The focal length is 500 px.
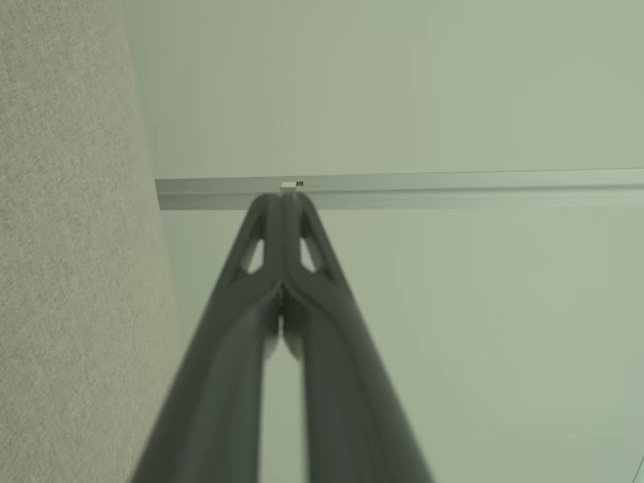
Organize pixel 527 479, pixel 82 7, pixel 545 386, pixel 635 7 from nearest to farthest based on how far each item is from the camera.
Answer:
pixel 82 7
pixel 635 7
pixel 545 386
pixel 527 479

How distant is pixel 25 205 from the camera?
9.25 inches

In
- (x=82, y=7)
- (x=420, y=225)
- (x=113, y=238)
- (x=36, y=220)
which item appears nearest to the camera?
(x=36, y=220)

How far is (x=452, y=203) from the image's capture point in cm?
83.6

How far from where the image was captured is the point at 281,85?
2.342 ft

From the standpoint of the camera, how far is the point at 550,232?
879 millimetres

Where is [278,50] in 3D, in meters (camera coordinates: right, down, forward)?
(-0.059, -0.275, 0.688)

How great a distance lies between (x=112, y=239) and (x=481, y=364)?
848 mm

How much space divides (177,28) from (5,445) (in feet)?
1.947

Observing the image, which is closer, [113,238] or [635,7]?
[113,238]

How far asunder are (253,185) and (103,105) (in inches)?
18.57

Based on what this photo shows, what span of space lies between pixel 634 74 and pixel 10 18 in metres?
0.805

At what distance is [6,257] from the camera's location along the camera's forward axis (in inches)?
8.74

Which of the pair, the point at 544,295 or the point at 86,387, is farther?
the point at 544,295

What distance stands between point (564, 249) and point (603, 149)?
18.4 centimetres

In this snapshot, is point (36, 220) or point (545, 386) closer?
point (36, 220)

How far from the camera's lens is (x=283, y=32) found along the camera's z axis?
26.55 inches

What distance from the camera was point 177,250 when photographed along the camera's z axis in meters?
0.868

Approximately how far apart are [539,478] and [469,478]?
151 mm

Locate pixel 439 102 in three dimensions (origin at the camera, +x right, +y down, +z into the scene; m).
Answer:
(0.175, -0.207, 0.742)

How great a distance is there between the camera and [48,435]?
26.4cm

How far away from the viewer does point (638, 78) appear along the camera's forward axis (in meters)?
0.739

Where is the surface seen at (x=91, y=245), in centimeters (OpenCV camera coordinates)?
(-14.8, 0.3, 30.9)
